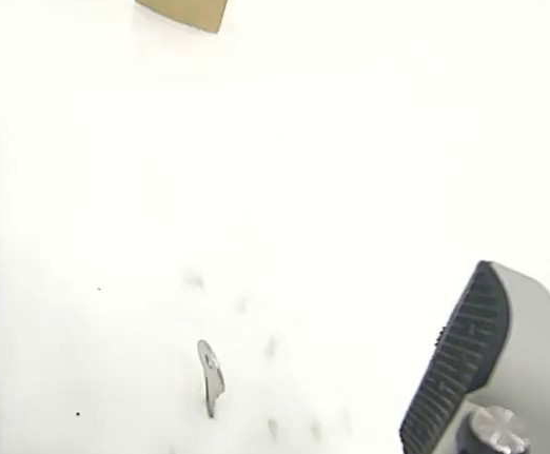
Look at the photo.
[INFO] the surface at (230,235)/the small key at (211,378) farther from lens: The surface at (230,235).
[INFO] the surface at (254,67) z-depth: 25 cm.
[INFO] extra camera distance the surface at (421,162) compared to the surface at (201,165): 4 cm.
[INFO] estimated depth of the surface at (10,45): 22 cm.
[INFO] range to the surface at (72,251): 18 cm.
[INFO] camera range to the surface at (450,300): 23 cm.
